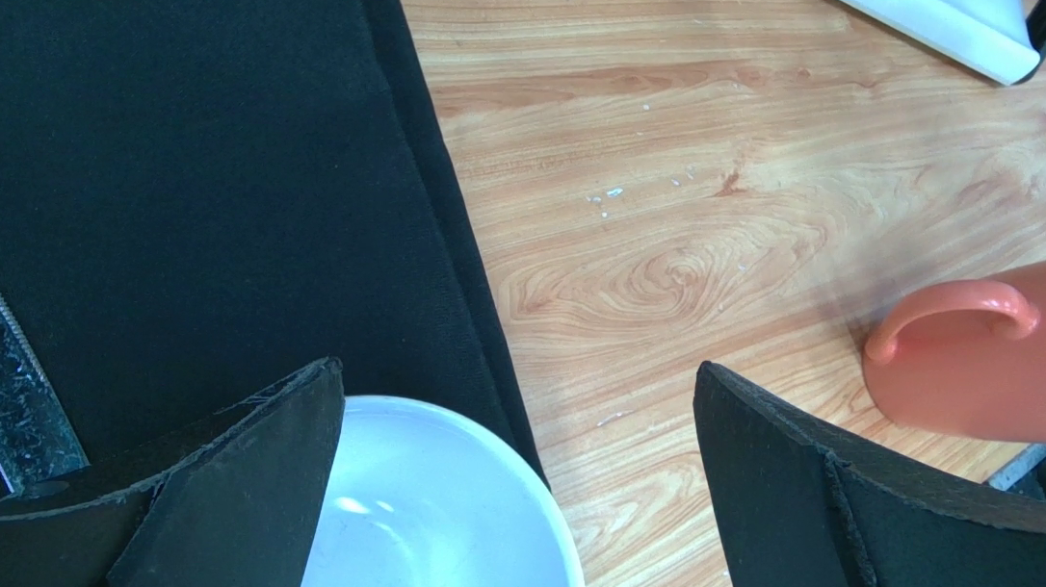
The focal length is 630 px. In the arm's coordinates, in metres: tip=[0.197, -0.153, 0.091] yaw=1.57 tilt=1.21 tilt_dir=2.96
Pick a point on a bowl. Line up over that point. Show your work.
Bowl: at (441, 561)
Going straight down, the gripper lands at: (426, 411)
Gap right in the picture: about 0.004 m
Gap up in the picture: about -0.047 m
Picture right, in the arm's axes = (cos(yaw), sin(yaw)) = (cos(1.57), sin(1.57)) = (0.001, 1.000)
Picture up, in the arm's axes = (-sin(yaw), cos(yaw)) = (-1.000, 0.001)
Move = gap right * picture right + gap up * picture up = 0.004 * (0.001, 1.000) + (-0.047) * (-1.000, 0.001) = (0.047, 0.004) m
Goal = tip + move = (0.197, -0.153) + (0.047, 0.004) = (0.244, -0.149) m
Distance to move = sqrt(0.047^2 + 0.004^2) = 0.047 m
Lined up to begin with (within 0.02 m)? 0.047 >= 0.02, so no
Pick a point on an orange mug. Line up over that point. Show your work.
Orange mug: at (998, 349)
Going straight down, the gripper lands at: (426, 411)
Gap right in the picture: about 0.231 m
Gap up in the picture: about 0.033 m
Picture right, in the arm's axes = (cos(yaw), sin(yaw)) = (cos(1.57), sin(1.57)) = (0.001, 1.000)
Picture up, in the arm's axes = (-sin(yaw), cos(yaw)) = (-1.000, 0.001)
Move = gap right * picture right + gap up * picture up = 0.231 * (0.001, 1.000) + 0.033 * (-1.000, 0.001) = (-0.033, 0.231) m
Goal = tip + move = (0.197, -0.153) + (-0.033, 0.231) = (0.164, 0.078) m
Distance to move = sqrt((-0.033)^2 + 0.231^2) = 0.233 m
Lined up to begin with (within 0.02 m)? 0.233 >= 0.02, so no
